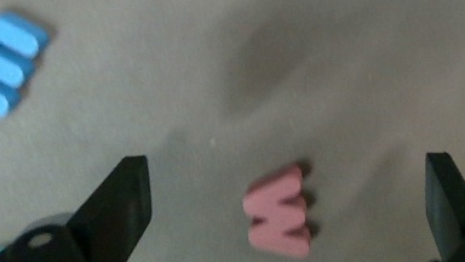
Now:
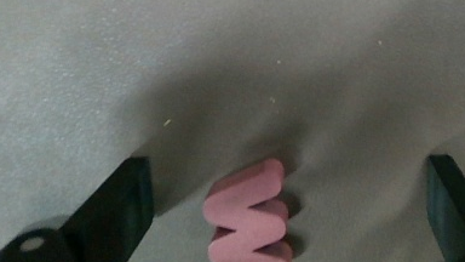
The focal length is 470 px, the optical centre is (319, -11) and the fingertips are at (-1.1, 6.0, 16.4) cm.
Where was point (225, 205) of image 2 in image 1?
[258, 201]
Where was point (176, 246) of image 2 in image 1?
[224, 232]
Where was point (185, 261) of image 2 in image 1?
[231, 243]
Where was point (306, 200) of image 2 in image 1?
[321, 195]
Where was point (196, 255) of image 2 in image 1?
[239, 239]
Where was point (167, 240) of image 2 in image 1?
[216, 229]
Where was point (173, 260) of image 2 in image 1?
[222, 242]
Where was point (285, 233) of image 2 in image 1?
[304, 221]
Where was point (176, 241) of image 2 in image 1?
[224, 228]
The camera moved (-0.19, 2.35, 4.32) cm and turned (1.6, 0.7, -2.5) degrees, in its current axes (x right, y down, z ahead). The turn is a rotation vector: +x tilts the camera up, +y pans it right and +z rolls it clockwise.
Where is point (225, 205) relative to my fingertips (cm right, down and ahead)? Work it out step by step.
In image 1: (258, 201)
Lens distortion: small
Corrected for the turn = (258, 201) rotated by (-1.6, -0.7, 2.5) degrees = (242, 214)
Disparity in x = 242 − 225 = 17 px
Pixels from centre = 242 − 319 = -77 px
Depth = (focal length × move right − pixels from centre × move ahead) / disparity = (470 × (-0.19) − (-77) × 4.32) / 17 = (-89.3 − (-332.64)) / 17 = 243.34 / 17 = 14.3 cm
Right of the camera = (x − centre x) × depth / focal length = (225 − 319) × 14.3 / 470 = -2.9 cm
Down from the camera = (y − centre y) × depth / focal length = (205 − (-11)) × 14.3 / 470 = 6.6 cm
From the fingertips = (right, down, depth) − fingertips = (-2.9, 6.6, 14.3) − (-1.1, 6.0, 16.4) = (-1.8, 0.6, -2.1) cm
Would the fingertips close on that exact spot? yes
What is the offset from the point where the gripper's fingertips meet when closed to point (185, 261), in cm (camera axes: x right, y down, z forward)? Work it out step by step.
In image 1: (231, 243)
Lens distortion: small
Corrected for the turn = (231, 243) rotated by (-1.6, -0.7, 2.5) degrees = (212, 257)
Disparity in x = 212 − 185 = 27 px
Pixels from centre = 212 − 319 = -107 px
Depth = (focal length × move right − pixels from centre × move ahead) / disparity = (470 × (-0.19) − (-107) × 4.32) / 27 = (-89.3 − (-462.24)) / 27 = 372.94 / 27 = 13.8 cm
Right of the camera = (x − centre x) × depth / focal length = (185 − 319) × 13.8 / 470 = -3.9 cm
Down from the camera = (y − centre y) × depth / focal length = (261 − (-11)) × 13.8 / 470 = 8.0 cm
From the fingertips = (right, down, depth) − fingertips = (-3.9, 8.0, 13.8) − (-1.1, 6.0, 16.4) = (-2.8, 2.0, -2.6) cm
Would the fingertips close on that exact spot? maybe
